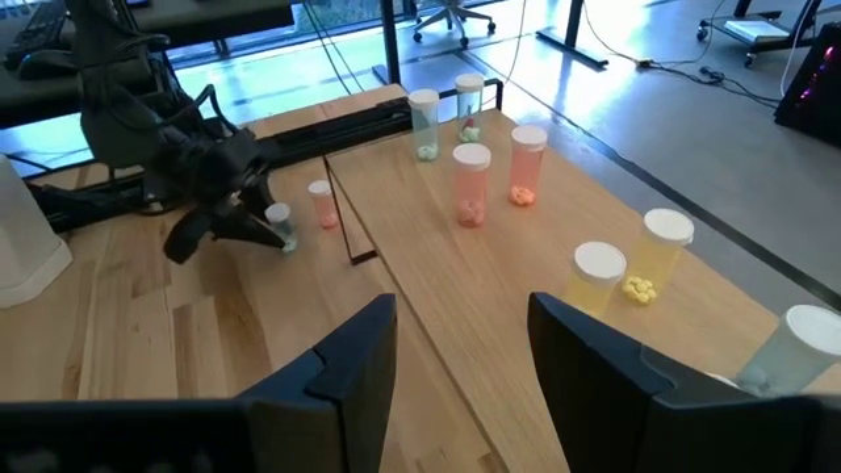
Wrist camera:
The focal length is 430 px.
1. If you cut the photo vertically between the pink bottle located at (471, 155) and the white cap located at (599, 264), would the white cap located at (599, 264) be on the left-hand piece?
no
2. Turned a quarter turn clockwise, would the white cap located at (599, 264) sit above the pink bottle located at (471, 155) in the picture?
no
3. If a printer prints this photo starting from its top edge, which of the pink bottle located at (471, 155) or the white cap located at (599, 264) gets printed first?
the pink bottle
